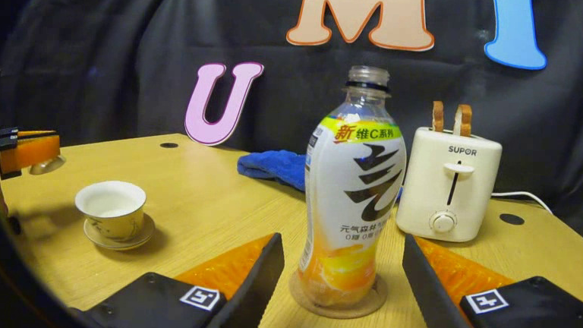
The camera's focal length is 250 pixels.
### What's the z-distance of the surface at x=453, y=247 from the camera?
In camera coordinates, the surface at x=453, y=247 has a depth of 0.276 meters.

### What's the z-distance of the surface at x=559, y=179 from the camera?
In camera coordinates, the surface at x=559, y=179 has a depth of 0.304 meters.

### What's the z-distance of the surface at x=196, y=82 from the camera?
In camera coordinates, the surface at x=196, y=82 has a depth of 0.849 meters.

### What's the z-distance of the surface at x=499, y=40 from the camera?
In camera coordinates, the surface at x=499, y=40 has a depth of 0.324 meters.

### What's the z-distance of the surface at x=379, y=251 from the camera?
In camera coordinates, the surface at x=379, y=251 has a depth of 0.286 meters.

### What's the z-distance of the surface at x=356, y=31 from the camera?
In camera coordinates, the surface at x=356, y=31 has a depth of 0.511 meters.

